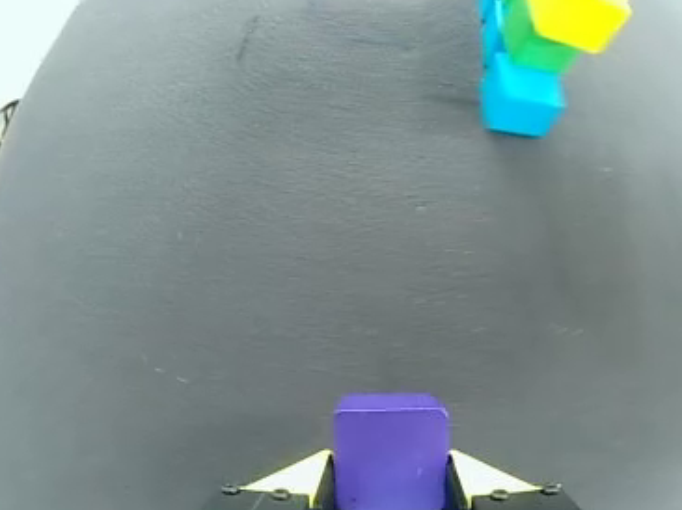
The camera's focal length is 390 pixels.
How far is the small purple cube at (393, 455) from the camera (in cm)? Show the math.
True span ≈ 3.1 cm
Edge pixels: (334, 455), (448, 455)
Apparent span = 448 - 334 = 114 px
Depth = focal length * true span / apparent span = 390 * 3.1 / 114 = 10.6 cm
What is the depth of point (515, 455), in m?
0.17
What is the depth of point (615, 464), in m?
0.17
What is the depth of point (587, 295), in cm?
17.8
